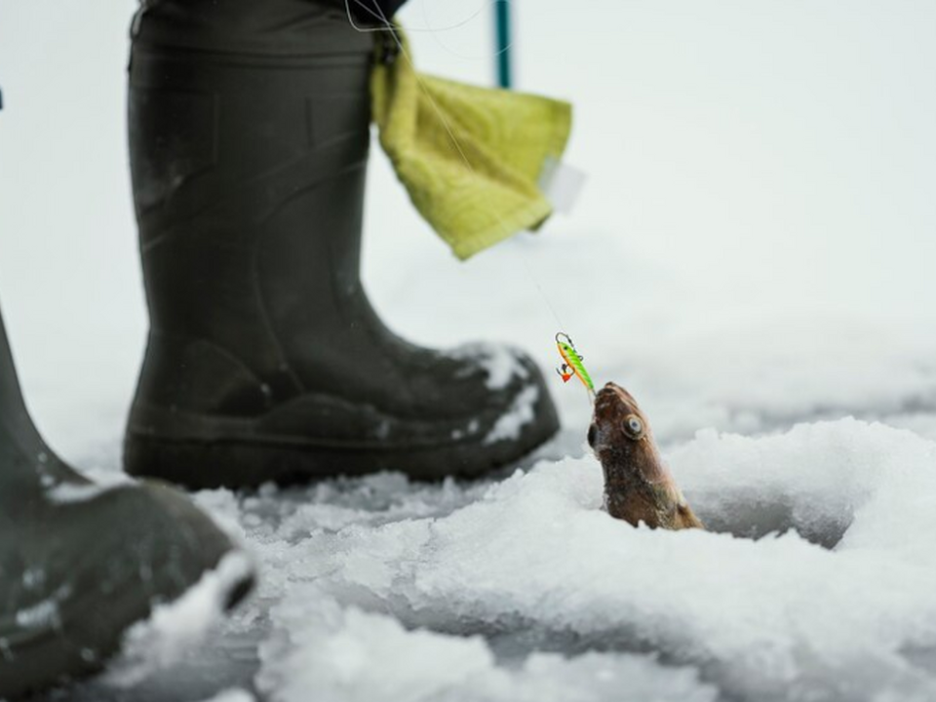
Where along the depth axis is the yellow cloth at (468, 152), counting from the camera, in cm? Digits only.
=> 164.8
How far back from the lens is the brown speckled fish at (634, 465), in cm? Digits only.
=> 135.2
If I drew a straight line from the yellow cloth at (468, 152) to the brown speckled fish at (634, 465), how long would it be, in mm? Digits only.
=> 392
